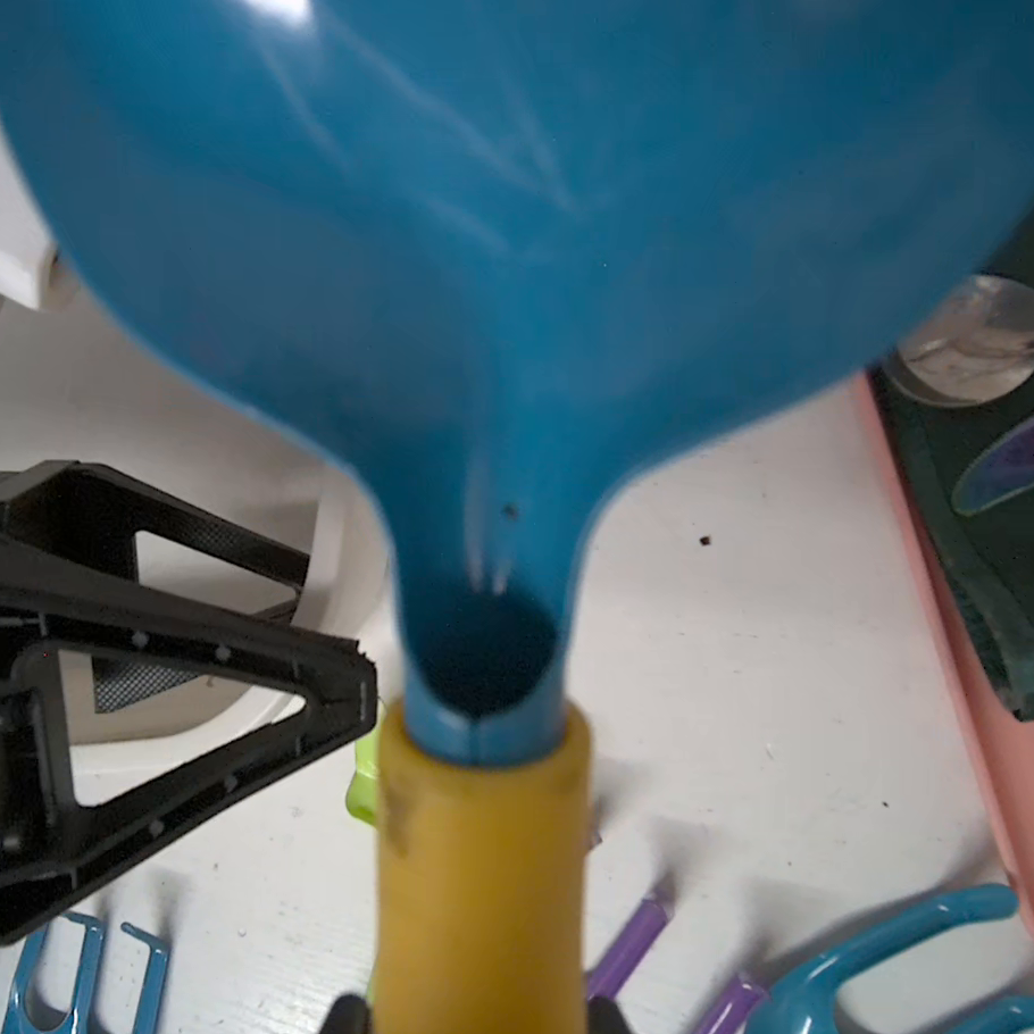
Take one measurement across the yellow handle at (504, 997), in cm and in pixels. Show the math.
Real span: about 1.8 cm
Opposite edges: (376, 996), (583, 998)
Apparent span = sqrt((583 - 376)^2 + (998 - 996)^2) = 207 px
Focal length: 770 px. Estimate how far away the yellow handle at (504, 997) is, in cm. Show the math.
Depth = focal length * real span / apparent span = 770 * 1.8 / 207 = 6.7 cm
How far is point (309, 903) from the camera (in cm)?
28.2
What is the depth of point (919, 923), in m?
0.21
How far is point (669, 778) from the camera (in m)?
0.24
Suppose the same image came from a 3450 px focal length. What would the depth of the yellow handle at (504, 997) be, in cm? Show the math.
Depth = focal length * real span / apparent span = 3450 * 1.8 / 207 = 30.0 cm
